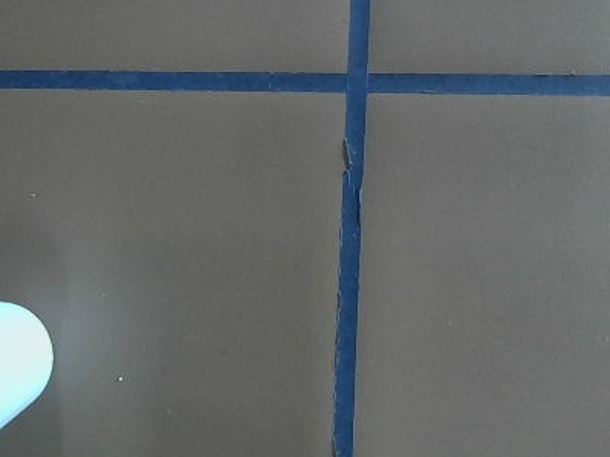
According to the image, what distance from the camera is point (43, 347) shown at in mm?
361

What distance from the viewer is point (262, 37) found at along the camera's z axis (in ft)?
1.178

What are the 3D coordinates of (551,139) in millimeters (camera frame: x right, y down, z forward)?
(120, -43, 344)

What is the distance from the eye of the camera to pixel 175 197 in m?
0.364

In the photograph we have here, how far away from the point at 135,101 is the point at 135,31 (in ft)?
0.122

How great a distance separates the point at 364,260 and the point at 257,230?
0.185 feet

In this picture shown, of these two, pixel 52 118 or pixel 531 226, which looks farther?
pixel 52 118

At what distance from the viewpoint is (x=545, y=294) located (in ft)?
1.133

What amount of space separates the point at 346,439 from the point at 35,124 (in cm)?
22.9

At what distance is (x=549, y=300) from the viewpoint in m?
0.345

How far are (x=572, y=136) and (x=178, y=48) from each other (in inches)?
7.99

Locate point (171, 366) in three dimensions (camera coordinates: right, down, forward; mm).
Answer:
(-68, 70, 365)

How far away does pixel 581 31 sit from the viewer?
1.123ft

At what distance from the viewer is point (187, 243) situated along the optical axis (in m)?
0.364

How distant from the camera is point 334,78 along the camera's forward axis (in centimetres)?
35.5

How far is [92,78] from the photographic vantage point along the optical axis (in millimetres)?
368

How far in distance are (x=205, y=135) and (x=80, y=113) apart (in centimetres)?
6.9

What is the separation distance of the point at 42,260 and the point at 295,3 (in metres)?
0.189

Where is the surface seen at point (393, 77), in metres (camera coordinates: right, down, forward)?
(0.044, -0.076, 0.352)

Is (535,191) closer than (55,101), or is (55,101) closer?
(535,191)

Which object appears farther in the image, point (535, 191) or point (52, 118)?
point (52, 118)
